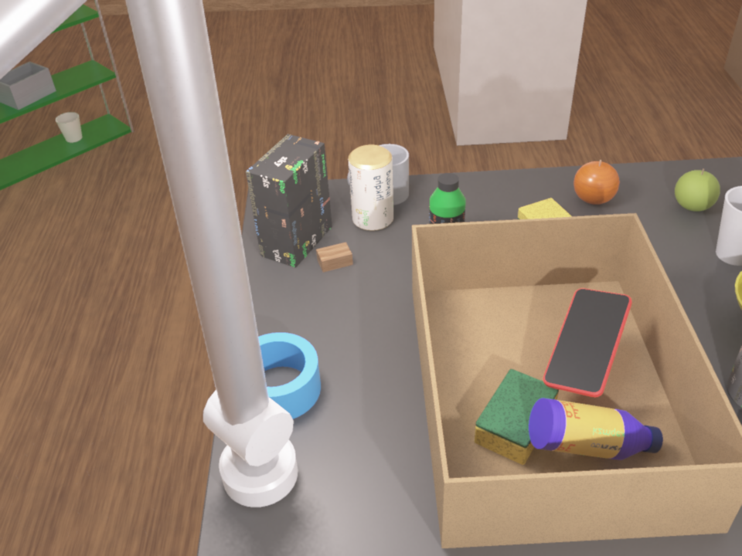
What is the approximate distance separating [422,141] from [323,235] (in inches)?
58.29

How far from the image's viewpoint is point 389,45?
10.447 ft

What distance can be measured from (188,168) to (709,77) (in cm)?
276.3

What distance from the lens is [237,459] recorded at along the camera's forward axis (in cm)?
82.7

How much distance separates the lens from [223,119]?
2.778 m

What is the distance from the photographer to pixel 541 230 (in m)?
1.033

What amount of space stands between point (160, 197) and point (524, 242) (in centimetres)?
164.5

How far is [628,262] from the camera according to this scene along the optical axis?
41.40 inches

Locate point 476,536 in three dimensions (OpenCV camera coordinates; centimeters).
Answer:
(10.9, 26.6, 79.1)

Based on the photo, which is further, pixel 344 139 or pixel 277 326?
pixel 344 139

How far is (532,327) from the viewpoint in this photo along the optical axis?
3.401 feet

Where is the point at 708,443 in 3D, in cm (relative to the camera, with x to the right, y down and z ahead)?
(36.4, 17.9, 82.9)

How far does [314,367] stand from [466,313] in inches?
9.58

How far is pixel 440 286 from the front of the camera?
109.4cm

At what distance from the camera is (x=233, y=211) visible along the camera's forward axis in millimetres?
630

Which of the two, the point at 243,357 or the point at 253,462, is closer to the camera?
the point at 243,357

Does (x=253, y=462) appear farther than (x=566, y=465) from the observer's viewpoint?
No

